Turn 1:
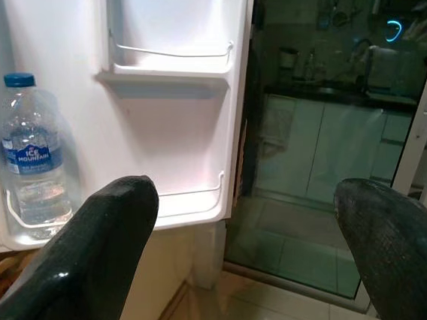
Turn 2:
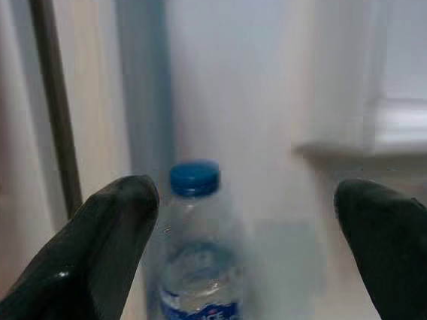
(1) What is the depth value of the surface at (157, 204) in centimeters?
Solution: 10.0 centimeters.
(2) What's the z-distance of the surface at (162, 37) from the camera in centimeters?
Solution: 20.5 centimeters.
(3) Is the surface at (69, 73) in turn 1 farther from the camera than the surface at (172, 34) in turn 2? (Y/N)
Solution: Y.
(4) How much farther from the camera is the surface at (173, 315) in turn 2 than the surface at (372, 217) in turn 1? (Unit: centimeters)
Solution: 12.1 centimeters.
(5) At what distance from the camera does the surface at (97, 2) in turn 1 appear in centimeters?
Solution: 34.0 centimeters.
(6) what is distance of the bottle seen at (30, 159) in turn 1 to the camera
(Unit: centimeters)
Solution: 34.8 centimeters.
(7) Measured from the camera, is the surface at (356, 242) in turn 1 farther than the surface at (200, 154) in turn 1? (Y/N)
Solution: N.
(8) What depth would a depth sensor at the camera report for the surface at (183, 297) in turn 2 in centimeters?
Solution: 19.9 centimeters.
